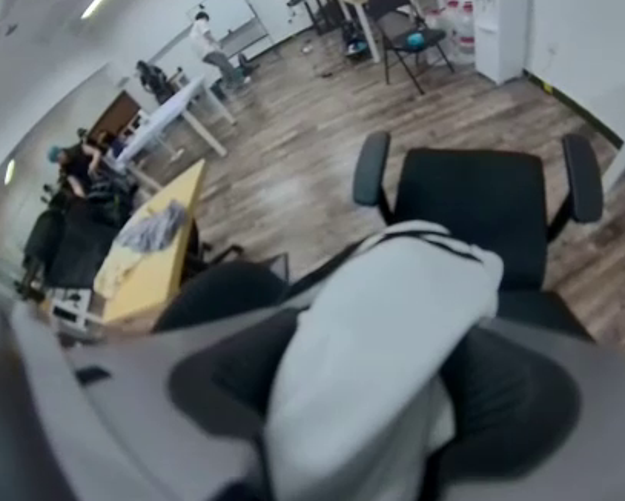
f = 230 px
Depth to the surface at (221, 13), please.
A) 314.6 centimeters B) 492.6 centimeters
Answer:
A
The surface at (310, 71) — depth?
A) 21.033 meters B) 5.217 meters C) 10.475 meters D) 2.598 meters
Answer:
D
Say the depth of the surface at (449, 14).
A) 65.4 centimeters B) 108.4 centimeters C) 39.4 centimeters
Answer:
B
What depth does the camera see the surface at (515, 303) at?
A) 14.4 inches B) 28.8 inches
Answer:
A
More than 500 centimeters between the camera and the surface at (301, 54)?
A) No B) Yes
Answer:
A
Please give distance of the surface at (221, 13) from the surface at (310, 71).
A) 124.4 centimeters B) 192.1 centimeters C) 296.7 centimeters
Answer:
C
